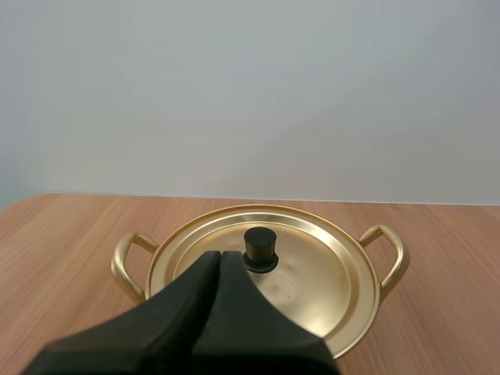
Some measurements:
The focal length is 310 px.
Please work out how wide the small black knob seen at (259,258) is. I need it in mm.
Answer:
20 millimetres
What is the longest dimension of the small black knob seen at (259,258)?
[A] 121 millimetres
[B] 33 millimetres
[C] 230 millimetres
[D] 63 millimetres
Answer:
[B] 33 millimetres
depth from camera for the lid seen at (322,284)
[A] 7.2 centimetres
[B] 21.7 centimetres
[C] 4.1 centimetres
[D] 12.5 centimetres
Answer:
[B] 21.7 centimetres
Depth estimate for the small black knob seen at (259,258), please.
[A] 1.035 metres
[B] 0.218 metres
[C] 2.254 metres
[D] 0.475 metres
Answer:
[B] 0.218 metres
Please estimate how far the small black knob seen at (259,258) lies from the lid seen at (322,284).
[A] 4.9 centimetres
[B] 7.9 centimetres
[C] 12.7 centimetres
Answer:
[A] 4.9 centimetres
